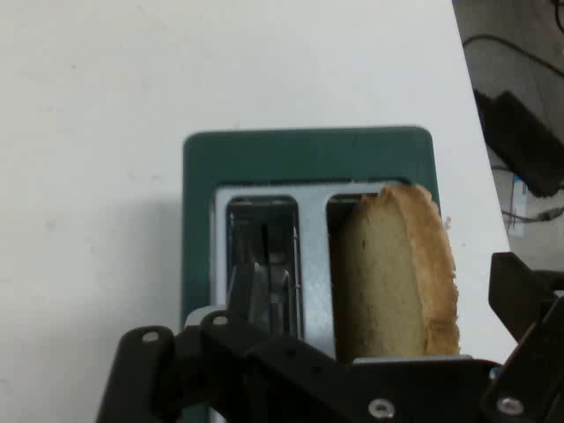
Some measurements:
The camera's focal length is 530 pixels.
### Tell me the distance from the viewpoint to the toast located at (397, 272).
221 mm.

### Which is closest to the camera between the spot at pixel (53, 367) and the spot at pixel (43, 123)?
The spot at pixel (53, 367).

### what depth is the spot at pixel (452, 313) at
198 mm.

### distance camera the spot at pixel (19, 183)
453 mm.

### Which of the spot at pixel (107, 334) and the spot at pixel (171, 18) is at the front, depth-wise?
The spot at pixel (107, 334).

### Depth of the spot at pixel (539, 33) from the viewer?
1323 mm.

